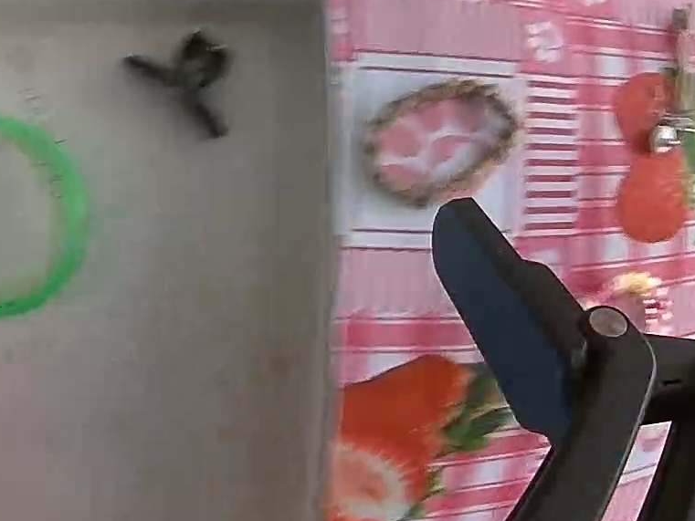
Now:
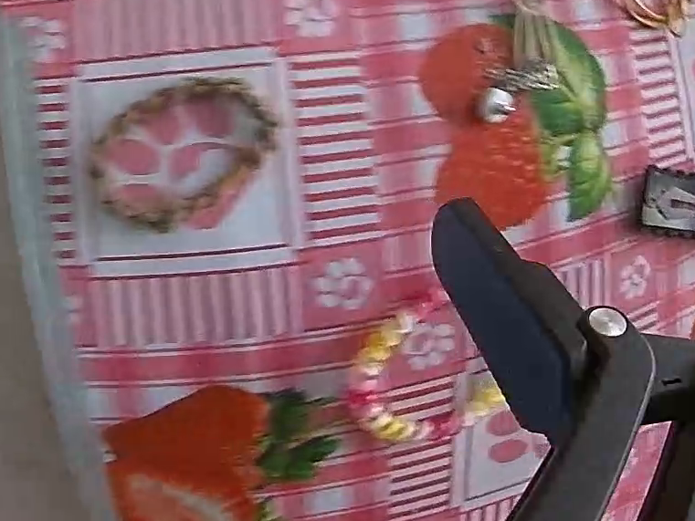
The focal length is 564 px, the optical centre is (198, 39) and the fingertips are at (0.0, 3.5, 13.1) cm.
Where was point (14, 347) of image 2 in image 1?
[265, 307]
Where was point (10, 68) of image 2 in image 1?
[329, 44]
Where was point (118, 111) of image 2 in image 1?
[394, 98]
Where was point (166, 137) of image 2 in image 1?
[430, 126]
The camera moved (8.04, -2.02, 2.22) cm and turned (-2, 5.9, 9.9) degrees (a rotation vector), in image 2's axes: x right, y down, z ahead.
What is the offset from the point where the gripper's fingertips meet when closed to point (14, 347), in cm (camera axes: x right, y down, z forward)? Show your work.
Match in image 1: (265, 307)
Lens distortion: too large to triangulate
Depth ≈ 16.2 cm
Right of the camera ≈ -6.2 cm
Down from the camera ≈ 10.4 cm
From the fingertips = (right, down, depth) - fingertips = (-6.2, 10.4, 16.2) - (0.0, 3.5, 13.1) = (-6.2, 6.9, 3.1) cm
Between the fingers? no
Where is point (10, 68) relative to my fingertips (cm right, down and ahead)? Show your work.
Match in image 1: (329, 44)
Lens distortion: small
Corrected for the turn = (329, 44) rotated by (2, -5.9, -9.9) degrees = (267, 7)
Disparity in x = 267 - 10 = 257 px
Pixels from centre = 267 - 198 = 69 px
Depth = (focal length × move right - pixels from centre × move ahead) / disparity = (564 × 8.04 - 69 × 2.22) / 257 = (4534.56 - 153.18) / 257 = 4381.38 / 257 = 17.0 cm
Right of the camera ≈ -5.9 cm
Down from the camera ≈ 0.9 cm
From the fingertips = (right, down, depth) - fingertips = (-5.9, 0.9, 17.0) - (0.0, 3.5, 13.1) = (-5.9, -2.6, 3.9) cm
Between the fingers? no
